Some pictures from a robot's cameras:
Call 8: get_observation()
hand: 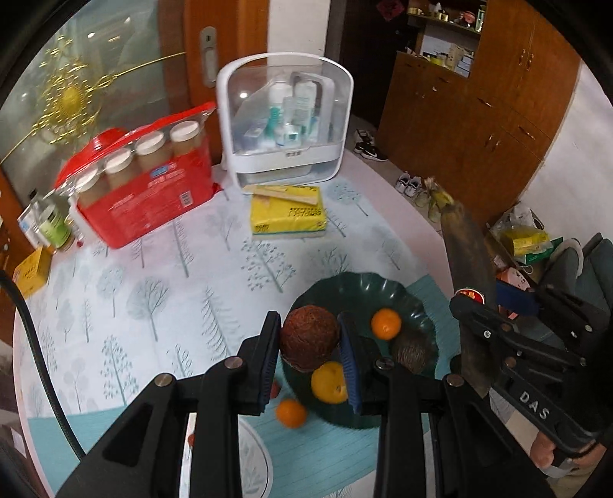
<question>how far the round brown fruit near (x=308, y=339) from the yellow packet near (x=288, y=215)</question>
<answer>About 0.323 m apart.</answer>
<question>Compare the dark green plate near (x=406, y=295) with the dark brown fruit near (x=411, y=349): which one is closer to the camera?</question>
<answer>I'd say the dark brown fruit.</answer>
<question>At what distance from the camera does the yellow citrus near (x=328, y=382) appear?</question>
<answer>Around 0.252 m.</answer>
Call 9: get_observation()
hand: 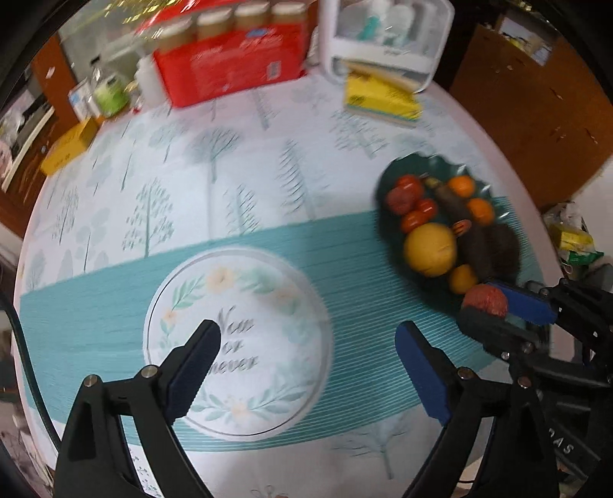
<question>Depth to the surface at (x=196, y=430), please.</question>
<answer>I'd estimate 0.172 m.</answer>
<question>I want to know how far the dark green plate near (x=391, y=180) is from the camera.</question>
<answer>Roughly 0.265 m from the viewpoint.</answer>
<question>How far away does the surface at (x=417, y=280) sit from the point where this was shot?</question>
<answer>0.214 m, roughly.</answer>
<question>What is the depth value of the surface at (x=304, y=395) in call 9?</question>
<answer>I'd say 0.195 m.</answer>
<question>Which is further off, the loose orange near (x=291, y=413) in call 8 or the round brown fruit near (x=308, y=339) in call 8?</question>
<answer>The more distant is the loose orange.</answer>
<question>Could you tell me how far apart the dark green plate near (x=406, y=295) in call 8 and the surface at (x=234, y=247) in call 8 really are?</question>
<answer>Somewhere around 0.310 m.</answer>
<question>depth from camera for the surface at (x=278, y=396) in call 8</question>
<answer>0.281 m, roughly.</answer>
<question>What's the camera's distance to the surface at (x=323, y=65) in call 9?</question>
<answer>Somewhere near 0.370 m.</answer>
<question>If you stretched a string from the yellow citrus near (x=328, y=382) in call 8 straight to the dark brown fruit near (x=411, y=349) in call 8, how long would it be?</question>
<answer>It comes to 0.118 m.</answer>
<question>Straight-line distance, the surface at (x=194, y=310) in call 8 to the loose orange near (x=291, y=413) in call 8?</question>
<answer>They're about 0.216 m apart.</answer>
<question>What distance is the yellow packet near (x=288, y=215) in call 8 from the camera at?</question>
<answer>Around 0.398 m.</answer>
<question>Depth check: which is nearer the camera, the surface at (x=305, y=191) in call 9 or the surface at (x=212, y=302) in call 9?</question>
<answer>That's the surface at (x=212, y=302) in call 9.</answer>
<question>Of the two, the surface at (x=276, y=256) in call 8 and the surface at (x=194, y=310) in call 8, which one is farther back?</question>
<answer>That would be the surface at (x=276, y=256) in call 8.</answer>
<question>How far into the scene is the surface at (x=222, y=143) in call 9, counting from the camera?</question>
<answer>Roughly 0.310 m.</answer>
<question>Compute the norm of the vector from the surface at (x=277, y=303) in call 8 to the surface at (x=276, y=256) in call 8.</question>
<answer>Looks like 0.088 m.</answer>
